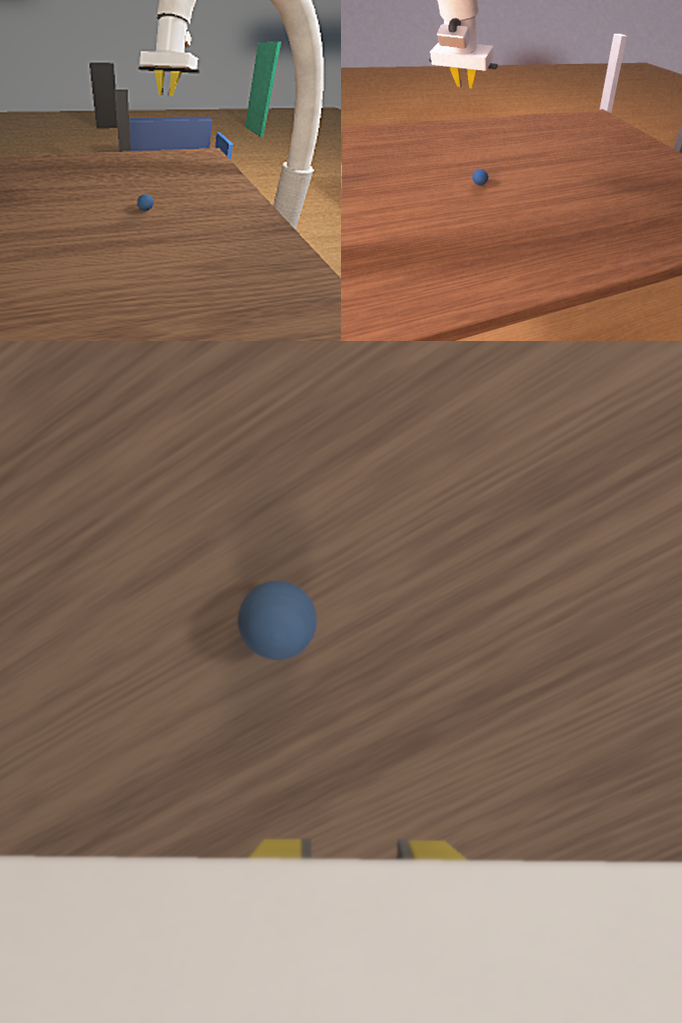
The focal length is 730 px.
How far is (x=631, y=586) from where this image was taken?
15.33 inches

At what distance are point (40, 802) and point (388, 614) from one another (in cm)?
24.0

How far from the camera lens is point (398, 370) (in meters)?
0.33

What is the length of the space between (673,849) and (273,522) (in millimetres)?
330

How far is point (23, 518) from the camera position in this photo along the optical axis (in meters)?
0.36

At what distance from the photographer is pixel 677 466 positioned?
360mm

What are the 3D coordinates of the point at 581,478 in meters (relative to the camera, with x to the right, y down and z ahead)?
(0.117, -0.099, 0.361)

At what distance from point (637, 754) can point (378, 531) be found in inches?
8.26

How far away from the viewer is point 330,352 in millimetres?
328

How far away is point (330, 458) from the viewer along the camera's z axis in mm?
350

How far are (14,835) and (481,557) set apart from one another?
328 millimetres

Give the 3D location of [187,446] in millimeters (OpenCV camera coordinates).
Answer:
(-73, -112, 344)

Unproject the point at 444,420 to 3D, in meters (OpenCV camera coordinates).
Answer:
(0.048, -0.122, 0.345)

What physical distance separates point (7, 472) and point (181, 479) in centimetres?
8.4

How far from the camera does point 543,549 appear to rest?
377mm

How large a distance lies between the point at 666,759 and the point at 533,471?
0.652 ft

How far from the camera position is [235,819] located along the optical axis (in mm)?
452

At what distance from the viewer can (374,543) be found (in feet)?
1.22
